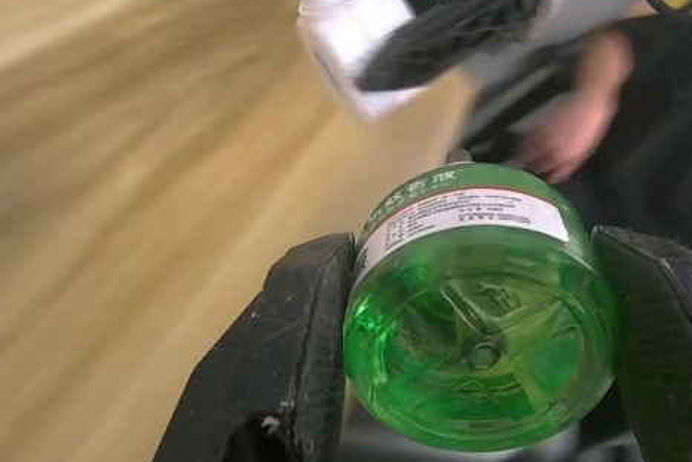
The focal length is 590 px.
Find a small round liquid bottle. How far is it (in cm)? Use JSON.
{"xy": [475, 314], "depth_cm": 8.3}
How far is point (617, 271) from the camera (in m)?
0.088
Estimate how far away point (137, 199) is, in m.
0.308
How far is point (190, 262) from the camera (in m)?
0.313
